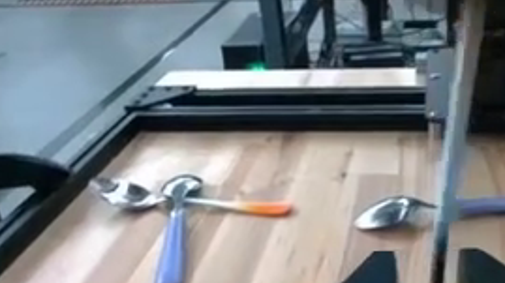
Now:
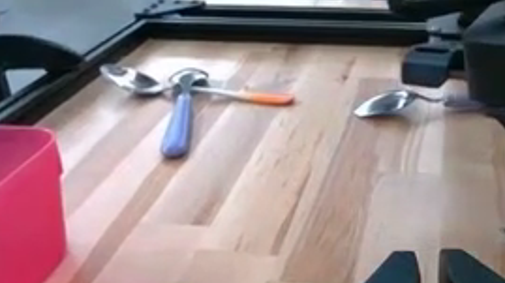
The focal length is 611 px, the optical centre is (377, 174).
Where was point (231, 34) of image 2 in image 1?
[225, 124]
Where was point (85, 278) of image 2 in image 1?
out of view
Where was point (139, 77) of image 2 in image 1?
[131, 189]
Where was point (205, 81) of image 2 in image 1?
[199, 190]
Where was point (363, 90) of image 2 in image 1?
[363, 192]
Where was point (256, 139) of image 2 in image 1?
[254, 264]
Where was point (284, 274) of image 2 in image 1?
out of view
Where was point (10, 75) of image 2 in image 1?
out of view
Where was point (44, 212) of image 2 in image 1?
out of view
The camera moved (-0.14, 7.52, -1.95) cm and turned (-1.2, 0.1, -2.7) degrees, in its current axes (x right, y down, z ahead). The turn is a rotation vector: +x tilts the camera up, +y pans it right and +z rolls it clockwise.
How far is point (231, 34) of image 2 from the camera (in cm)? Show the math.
Match in image 1: (225, 124)
Lens distortion: small
Corrected for the turn = (225, 124) rotated by (1.2, -0.1, 2.7) degrees = (226, 104)
Disparity in y = 104 - 34 = 70 px
Pixels from centre = 104 - 174 = -70 px
Depth = (focal length * move down - pixels from centre * move ahead) / disparity = (611 * 7.52 - (-70) * (-1.95)) / 70 = (4594.72 - 136.5) / 70 = 4458.22 / 70 = 63.7 cm
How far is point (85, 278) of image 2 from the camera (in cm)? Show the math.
Match in image 1: out of view, so can't triangulate
Depth ~ 30.9 cm
